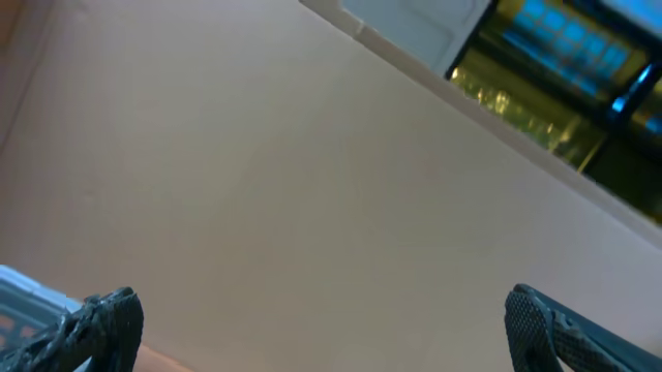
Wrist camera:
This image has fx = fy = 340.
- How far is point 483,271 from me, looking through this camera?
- Approximately 694 millimeters.
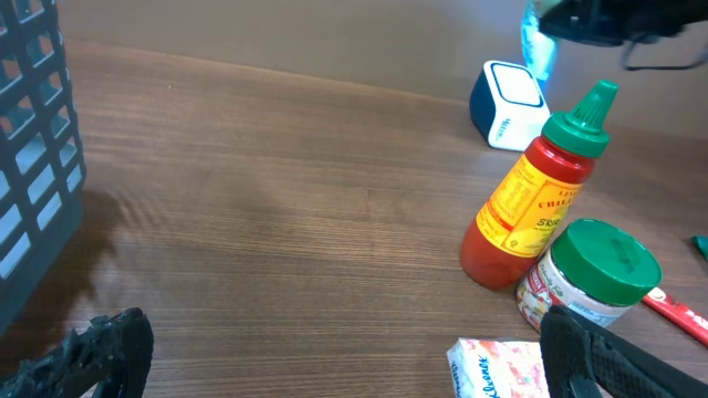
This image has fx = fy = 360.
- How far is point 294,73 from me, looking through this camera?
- Approximately 581 millimeters.
